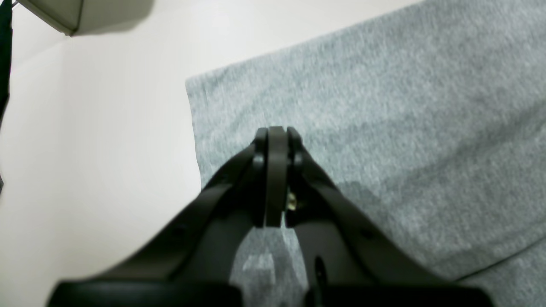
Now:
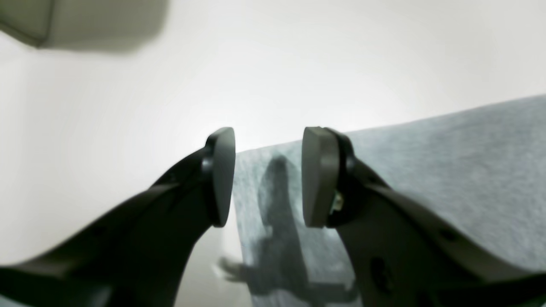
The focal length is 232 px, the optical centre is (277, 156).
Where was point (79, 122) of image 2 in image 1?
[94, 76]
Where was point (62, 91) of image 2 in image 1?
[85, 59]
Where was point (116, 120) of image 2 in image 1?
[117, 71]
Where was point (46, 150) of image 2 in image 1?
[72, 96]
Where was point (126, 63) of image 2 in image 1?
[126, 36]
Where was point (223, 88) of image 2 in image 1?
[185, 40]
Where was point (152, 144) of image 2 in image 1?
[139, 83]
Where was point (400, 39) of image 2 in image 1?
out of view
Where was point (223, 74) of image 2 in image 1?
[186, 31]
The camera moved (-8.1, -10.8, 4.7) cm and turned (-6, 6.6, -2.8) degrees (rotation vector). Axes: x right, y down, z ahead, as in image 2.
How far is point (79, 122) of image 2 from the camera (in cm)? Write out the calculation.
Same point in image 1: (94, 76)
Lens distortion: small
With the camera's turn undone = (94, 76) rotated by (6, -6.6, 2.8) degrees = (41, 26)
Disparity in y = 26 - 122 = -96 px
Pixels from centre = 26 - 156 = -130 px
Depth = (focal length · move down - pixels from centre · move ahead) / disparity = (232 · (-10.8) - (-130) · 4.7) / (-96) = (-2505.6 - (-611)) / (-96) = -1894.6 / (-96) = 19.7 cm
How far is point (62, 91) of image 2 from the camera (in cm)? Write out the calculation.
Same point in image 1: (85, 59)
Lens distortion: small
With the camera's turn undone = (85, 59) rotated by (6, -6.6, 2.8) degrees = (28, 4)
Disparity in y = 4 - 91 = -87 px
Pixels from centre = 4 - 156 = -152 px
Depth = (focal length · move down - pixels from centre · move ahead) / disparity = (232 · (-10.8) - (-152) · 4.7) / (-87) = (-2505.6 - (-714.4)) / (-87) = -1791.2 / (-87) = 20.6 cm
